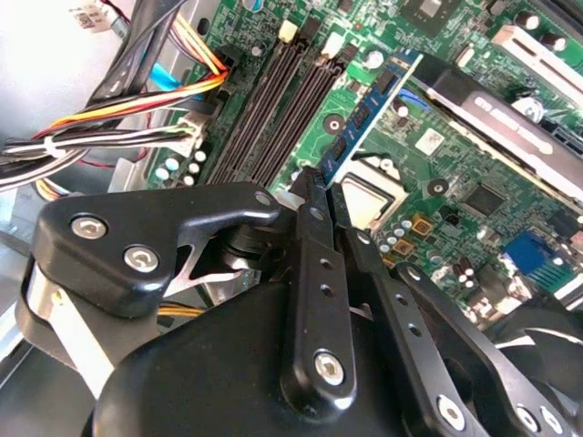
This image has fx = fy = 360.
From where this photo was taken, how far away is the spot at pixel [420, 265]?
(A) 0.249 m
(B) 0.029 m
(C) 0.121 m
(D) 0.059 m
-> (A) 0.249 m
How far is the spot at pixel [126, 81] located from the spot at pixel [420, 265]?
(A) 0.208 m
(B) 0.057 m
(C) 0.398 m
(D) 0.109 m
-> (A) 0.208 m
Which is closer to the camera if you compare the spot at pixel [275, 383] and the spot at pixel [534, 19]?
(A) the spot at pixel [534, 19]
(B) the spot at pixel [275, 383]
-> (B) the spot at pixel [275, 383]
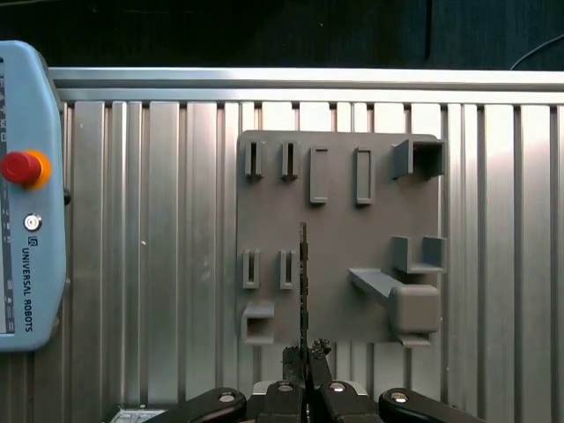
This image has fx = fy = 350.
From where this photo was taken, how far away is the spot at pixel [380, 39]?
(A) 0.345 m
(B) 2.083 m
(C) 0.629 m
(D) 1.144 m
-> (D) 1.144 m
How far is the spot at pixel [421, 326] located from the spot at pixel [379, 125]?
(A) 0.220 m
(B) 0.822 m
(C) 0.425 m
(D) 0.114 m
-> (A) 0.220 m
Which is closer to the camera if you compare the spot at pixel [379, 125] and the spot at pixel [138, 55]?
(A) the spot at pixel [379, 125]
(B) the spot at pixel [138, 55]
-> (A) the spot at pixel [379, 125]
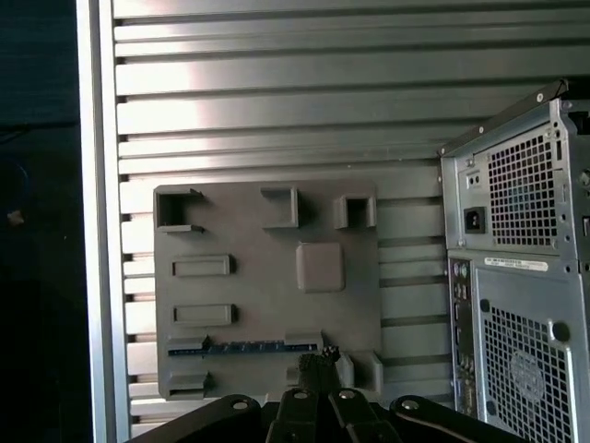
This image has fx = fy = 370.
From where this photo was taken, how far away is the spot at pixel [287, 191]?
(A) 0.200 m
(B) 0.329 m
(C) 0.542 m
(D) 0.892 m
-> (B) 0.329 m
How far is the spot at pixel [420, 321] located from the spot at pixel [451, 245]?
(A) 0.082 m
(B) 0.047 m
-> (A) 0.082 m
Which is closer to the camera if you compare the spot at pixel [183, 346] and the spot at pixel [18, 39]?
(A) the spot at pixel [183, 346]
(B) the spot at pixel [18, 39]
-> (A) the spot at pixel [183, 346]
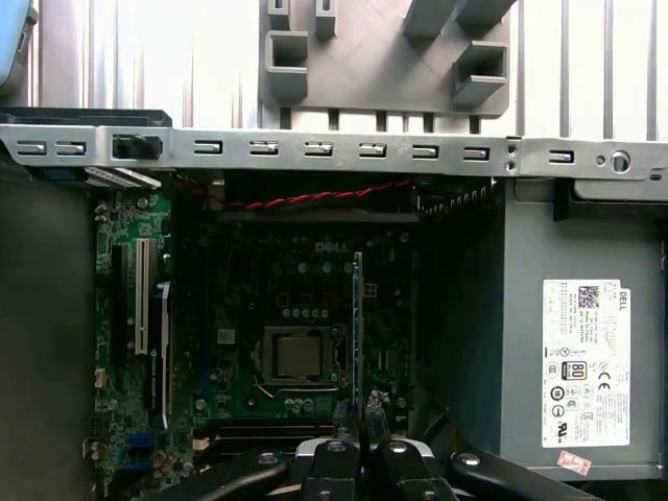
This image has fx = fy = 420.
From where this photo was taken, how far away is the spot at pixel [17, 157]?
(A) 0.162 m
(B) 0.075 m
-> (A) 0.162 m
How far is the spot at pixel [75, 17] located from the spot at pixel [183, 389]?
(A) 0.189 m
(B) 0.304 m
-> (B) 0.304 m
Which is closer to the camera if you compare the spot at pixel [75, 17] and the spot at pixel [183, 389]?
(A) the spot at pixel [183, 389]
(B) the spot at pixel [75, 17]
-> (A) the spot at pixel [183, 389]
